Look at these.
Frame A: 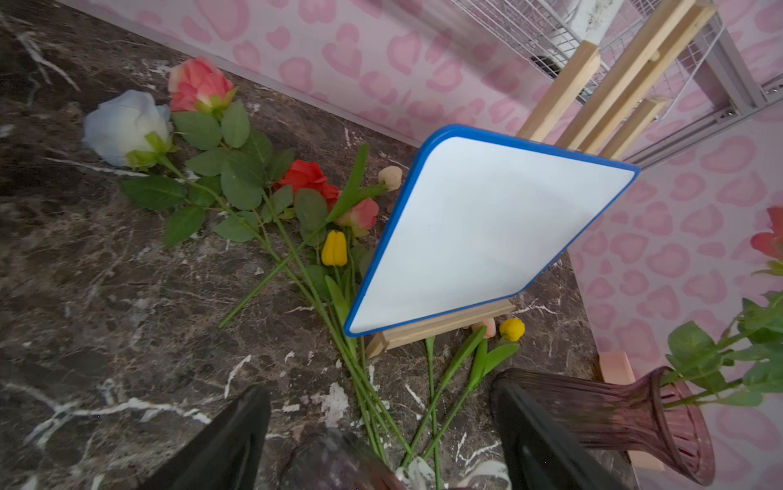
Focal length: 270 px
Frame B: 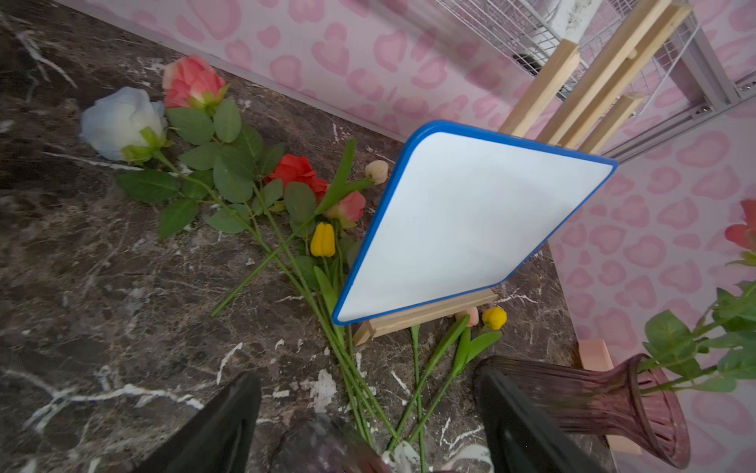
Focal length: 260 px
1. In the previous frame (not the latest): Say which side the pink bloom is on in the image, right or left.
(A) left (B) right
(A)
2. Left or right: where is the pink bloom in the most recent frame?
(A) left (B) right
(A)
